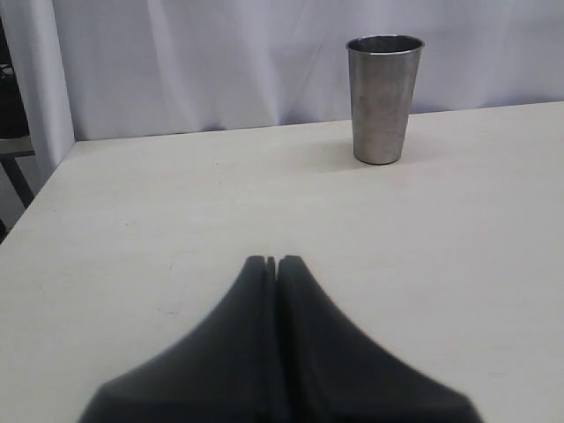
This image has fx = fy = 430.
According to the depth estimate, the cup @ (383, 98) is 0.50 m from the camera.
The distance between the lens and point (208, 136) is 0.66 m.
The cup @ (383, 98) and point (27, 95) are 0.46 m apart.
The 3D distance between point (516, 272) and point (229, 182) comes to 0.32 m.
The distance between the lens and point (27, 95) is 0.58 m.
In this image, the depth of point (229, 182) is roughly 0.53 m.
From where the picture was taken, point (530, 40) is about 0.66 m away.
